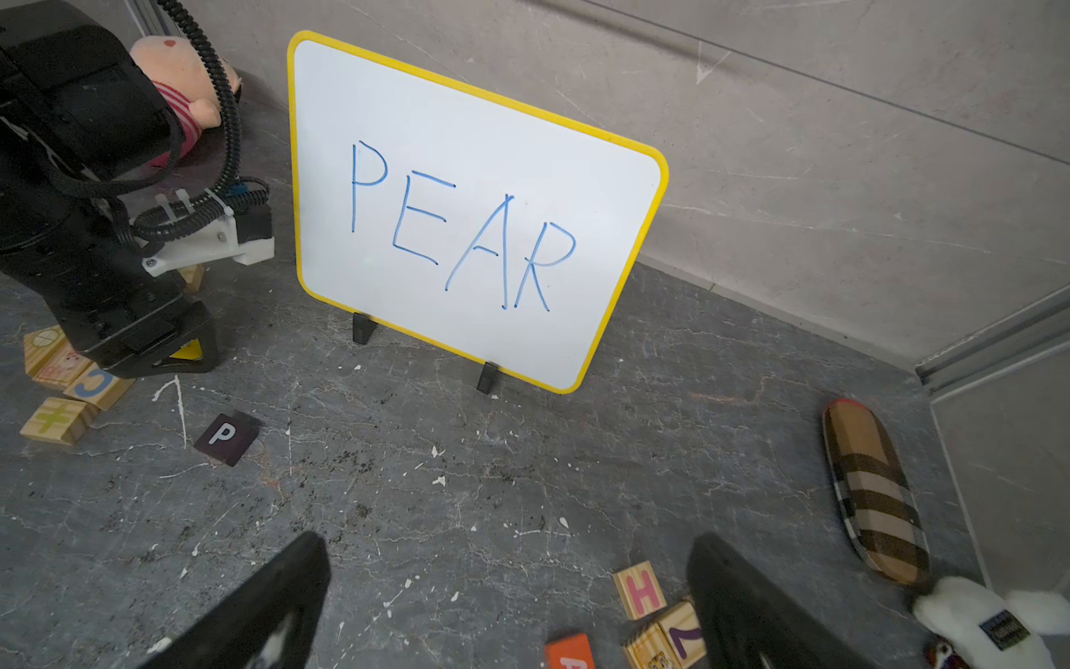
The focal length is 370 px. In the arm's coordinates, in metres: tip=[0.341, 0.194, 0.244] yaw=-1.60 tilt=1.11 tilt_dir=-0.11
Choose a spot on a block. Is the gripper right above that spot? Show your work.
Block: at (637, 581)
Going straight down, the gripper lands at: (466, 606)
Error right in the image ≈ 0.132 m
Error up in the image ≈ 0.016 m
Image right, in the arm's axes = (cos(yaw), sin(yaw)) = (cos(-1.60), sin(-1.60)) = (-0.029, -1.000)
Image up, in the arm's axes = (-sin(yaw), cos(yaw)) = (1.000, -0.029)
Move = error right · image right + error up · image up = 0.132 · (-0.029, -1.000) + 0.016 · (1.000, -0.029) = (0.012, -0.132) m
Goal = tip + move = (0.341, 0.194) + (0.012, -0.132) = (0.353, 0.062) m
Distance to move = √(0.012² + (-0.132)²) = 0.133 m
Lined up (within 0.02 m)? 0.133 ≥ 0.02, so no
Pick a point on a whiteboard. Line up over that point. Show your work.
Whiteboard: at (473, 210)
Going straight down, the gripper lands at: (466, 606)
Error right in the image ≈ -0.024 m
Error up in the image ≈ 0.242 m
Image right, in the arm's axes = (cos(yaw), sin(yaw)) = (cos(-1.60), sin(-1.60)) = (-0.029, -1.000)
Image up, in the arm's axes = (-sin(yaw), cos(yaw)) = (1.000, -0.029)
Move = error right · image right + error up · image up = -0.024 · (-0.029, -1.000) + 0.242 · (1.000, -0.029) = (0.243, 0.017) m
Goal = tip + move = (0.341, 0.194) + (0.243, 0.017) = (0.584, 0.211) m
Distance to move = √(0.243² + 0.017²) = 0.244 m
Lined up already (within 0.02 m)? 0.244 ≥ 0.02, so no
